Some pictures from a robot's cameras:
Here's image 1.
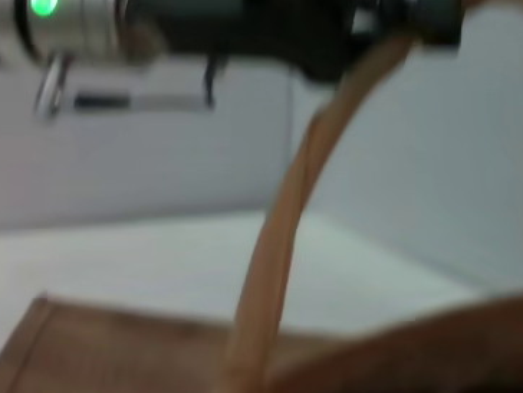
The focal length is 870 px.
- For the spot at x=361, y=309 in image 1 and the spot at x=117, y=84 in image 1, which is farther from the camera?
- the spot at x=117, y=84 in image 1
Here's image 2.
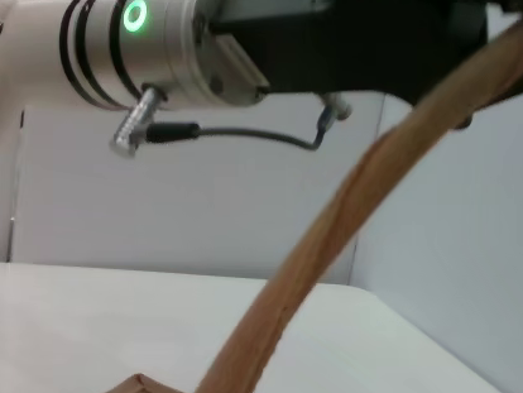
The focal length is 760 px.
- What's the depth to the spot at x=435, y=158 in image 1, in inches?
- 26.1 in
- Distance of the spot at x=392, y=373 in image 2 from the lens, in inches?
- 22.9 in
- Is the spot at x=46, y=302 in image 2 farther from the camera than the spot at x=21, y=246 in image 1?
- nope
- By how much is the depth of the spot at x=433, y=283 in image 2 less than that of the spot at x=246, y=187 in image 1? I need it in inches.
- 6.4 in
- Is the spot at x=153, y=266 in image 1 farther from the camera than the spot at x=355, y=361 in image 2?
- yep
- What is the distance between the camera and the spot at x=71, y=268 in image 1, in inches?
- 26.8 in
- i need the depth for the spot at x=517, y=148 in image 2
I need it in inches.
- 23.8 in
